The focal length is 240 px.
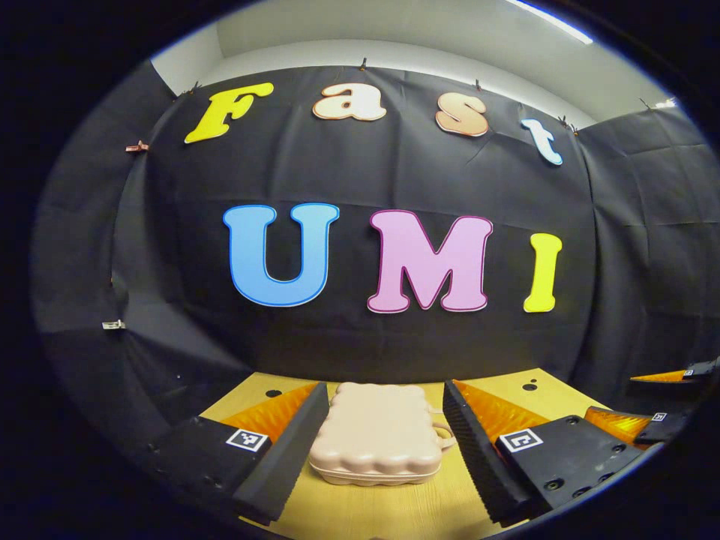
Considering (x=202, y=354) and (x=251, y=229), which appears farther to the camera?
(x=202, y=354)

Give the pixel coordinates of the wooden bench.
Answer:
(388,510)

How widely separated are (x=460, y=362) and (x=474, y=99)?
112.2 cm

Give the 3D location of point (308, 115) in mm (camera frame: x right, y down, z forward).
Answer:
(-186, -558, 619)

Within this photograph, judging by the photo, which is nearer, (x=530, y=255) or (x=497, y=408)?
(x=497, y=408)

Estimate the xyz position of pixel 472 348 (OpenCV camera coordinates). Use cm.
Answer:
(35.2, 28.5, 67.5)

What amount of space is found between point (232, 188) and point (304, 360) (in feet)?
2.132

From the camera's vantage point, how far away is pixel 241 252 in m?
0.637

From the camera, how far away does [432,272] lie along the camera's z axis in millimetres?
637

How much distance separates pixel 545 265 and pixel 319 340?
78.7cm

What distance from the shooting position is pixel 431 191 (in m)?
0.631

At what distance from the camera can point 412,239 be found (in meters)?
0.629

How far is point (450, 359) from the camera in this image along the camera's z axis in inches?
27.11

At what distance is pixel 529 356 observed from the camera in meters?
0.675

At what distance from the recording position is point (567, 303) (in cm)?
64.8

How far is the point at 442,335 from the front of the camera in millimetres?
670

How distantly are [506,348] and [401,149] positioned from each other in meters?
0.801
